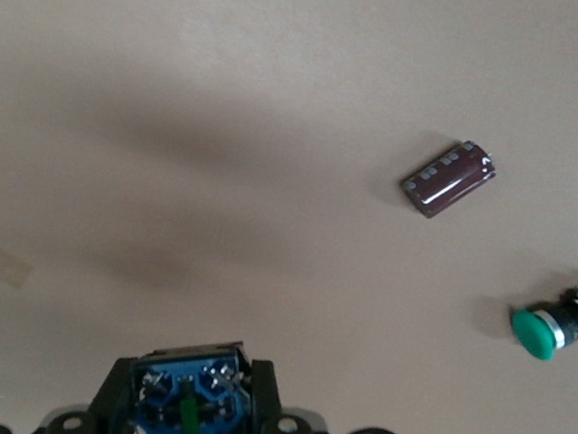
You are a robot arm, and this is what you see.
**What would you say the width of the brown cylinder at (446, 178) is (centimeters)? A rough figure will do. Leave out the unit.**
3

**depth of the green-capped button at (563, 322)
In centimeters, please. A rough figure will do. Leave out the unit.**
34

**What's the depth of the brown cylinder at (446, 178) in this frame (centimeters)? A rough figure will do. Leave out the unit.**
31

